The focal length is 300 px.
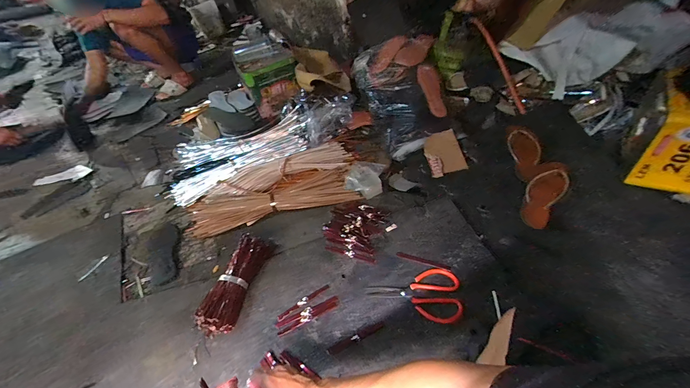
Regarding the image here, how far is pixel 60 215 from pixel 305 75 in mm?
1064

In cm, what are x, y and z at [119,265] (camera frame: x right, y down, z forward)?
(-71.1, 22.6, 94.4)

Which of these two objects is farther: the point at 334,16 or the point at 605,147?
the point at 334,16

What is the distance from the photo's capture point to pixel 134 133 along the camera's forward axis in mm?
1463

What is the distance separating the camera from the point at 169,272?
2.905 ft

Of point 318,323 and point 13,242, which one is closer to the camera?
point 318,323

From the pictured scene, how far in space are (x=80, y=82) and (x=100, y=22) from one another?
1.092 feet

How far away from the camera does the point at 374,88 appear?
3.665 feet

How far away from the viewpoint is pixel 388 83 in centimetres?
111.3

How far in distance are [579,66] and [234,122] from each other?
56.04 inches

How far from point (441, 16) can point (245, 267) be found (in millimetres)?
1174

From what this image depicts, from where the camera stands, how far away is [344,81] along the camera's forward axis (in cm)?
129.3

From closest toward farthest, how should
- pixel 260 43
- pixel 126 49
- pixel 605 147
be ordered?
pixel 605 147 < pixel 260 43 < pixel 126 49

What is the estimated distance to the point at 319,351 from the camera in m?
0.671

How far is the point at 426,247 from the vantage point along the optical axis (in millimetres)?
796

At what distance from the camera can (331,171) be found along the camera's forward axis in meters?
1.036

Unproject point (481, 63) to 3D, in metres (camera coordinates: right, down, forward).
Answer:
(0.504, -0.482, 1.106)

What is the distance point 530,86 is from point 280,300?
1.230 metres

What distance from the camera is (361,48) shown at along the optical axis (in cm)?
127.1

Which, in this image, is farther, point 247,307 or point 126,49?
point 126,49

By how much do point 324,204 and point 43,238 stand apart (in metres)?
1.008

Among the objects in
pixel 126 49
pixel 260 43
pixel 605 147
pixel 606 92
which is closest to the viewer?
pixel 605 147

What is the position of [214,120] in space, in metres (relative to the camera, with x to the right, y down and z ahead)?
(-0.608, -0.341, 1.389)
